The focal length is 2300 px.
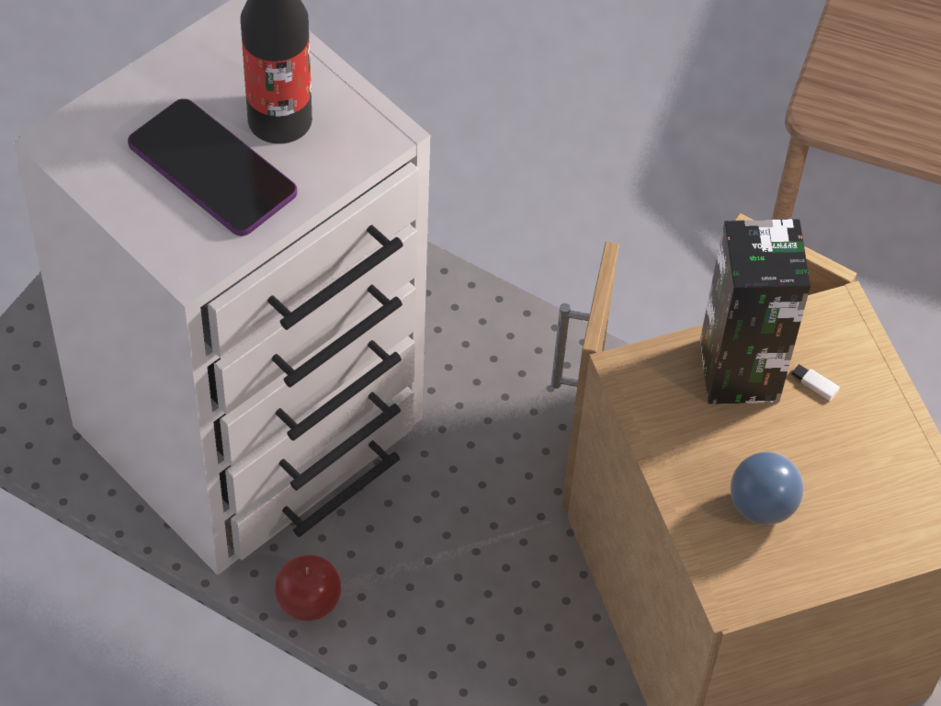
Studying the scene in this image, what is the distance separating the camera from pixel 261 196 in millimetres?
2078

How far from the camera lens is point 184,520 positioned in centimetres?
240.5

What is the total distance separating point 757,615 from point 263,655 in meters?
1.30

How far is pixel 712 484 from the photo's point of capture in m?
2.14

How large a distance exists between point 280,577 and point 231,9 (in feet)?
1.92

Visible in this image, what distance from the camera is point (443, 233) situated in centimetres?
365.3

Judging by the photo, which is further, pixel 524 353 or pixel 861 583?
pixel 524 353

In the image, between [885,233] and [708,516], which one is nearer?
[708,516]

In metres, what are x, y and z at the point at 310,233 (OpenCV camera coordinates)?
(-0.146, -0.109, 2.090)

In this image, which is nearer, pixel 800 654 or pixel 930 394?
pixel 800 654

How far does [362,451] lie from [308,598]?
0.610 ft

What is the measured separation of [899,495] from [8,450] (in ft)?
3.19

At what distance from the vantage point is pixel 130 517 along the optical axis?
8.084ft

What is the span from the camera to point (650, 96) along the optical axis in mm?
3825

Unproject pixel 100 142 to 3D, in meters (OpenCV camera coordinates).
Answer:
(-0.340, -0.194, 2.117)

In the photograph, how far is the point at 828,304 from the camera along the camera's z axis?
226.2cm

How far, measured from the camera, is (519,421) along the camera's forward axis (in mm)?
2547
